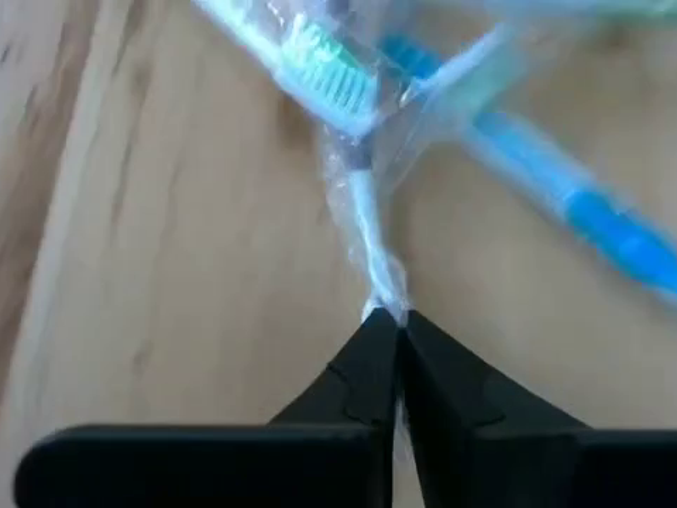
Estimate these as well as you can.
[request] Has the blue toothbrush at (602, 212) got more than 0.2 m of space between it and the camera?
[reply] Nope.
[request] How far off is the blue toothbrush at (602, 212) from the green-headed toothbrush at (326, 71)? Answer in a sentence.
[reply] As the crow flies, the green-headed toothbrush at (326, 71) to the blue toothbrush at (602, 212) is 0.085 m.
[request] Distance of the green-headed toothbrush at (326, 71) from the lens? Answer in a sentence.
[reply] Along the camera's viewing axis, the green-headed toothbrush at (326, 71) is 0.125 m out.
